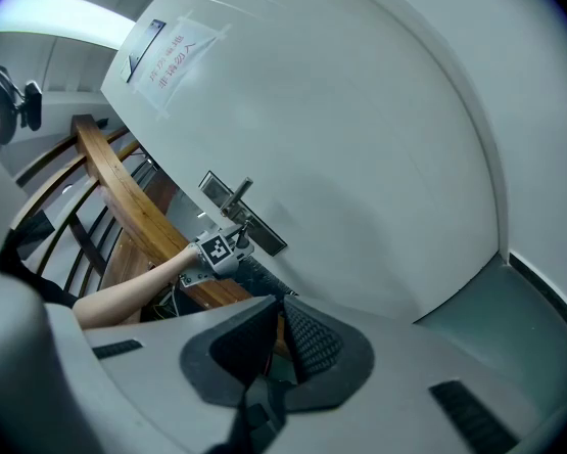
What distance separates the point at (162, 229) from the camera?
about 637 millimeters
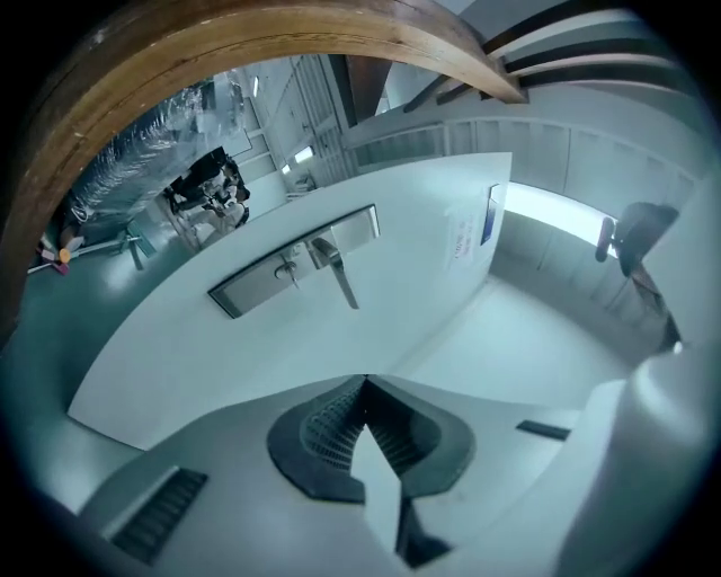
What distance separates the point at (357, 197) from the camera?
about 290 millimeters
